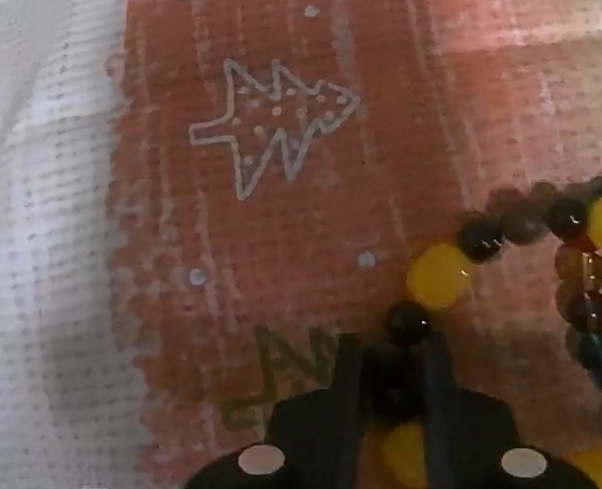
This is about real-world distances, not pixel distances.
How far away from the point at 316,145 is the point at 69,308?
0.242ft

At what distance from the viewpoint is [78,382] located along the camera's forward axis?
0.131m

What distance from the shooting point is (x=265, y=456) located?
8.2 centimetres

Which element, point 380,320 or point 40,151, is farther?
point 40,151

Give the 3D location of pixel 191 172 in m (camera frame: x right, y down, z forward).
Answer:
(-0.027, -0.017, 0.138)

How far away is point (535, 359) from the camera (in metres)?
0.114

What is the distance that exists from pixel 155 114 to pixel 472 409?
10.5cm

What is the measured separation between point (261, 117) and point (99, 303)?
2.39 inches

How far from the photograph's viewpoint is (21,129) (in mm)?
153

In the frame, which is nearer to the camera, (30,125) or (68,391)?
(68,391)

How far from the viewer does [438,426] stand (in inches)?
3.45

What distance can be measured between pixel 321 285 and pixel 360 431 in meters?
0.040

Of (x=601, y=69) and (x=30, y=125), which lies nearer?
(x=601, y=69)

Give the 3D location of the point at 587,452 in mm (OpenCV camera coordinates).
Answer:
(60, 46, 107)

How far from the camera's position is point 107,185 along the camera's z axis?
5.57 inches

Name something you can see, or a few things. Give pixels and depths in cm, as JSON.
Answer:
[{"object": "striped cloth", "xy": [52, 159], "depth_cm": 14.7}]

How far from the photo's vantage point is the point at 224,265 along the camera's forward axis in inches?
5.15

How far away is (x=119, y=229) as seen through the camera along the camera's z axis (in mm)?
138
